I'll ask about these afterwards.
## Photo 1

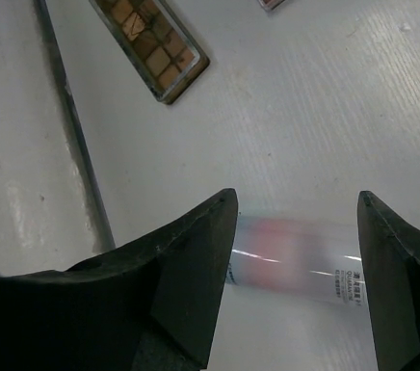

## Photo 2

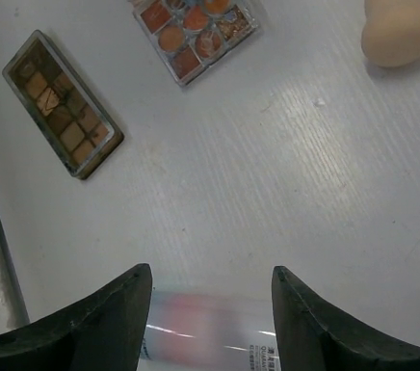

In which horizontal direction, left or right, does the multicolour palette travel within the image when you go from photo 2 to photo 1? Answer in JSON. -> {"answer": "right"}
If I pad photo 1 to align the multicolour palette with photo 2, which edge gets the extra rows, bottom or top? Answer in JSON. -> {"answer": "top"}
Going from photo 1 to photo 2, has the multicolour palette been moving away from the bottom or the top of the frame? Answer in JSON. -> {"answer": "the top"}
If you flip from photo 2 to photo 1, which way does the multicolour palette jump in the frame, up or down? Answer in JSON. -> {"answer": "up"}
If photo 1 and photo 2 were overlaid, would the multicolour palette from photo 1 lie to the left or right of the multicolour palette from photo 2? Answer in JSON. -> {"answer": "right"}
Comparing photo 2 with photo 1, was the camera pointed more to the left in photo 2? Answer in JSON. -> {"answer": "no"}
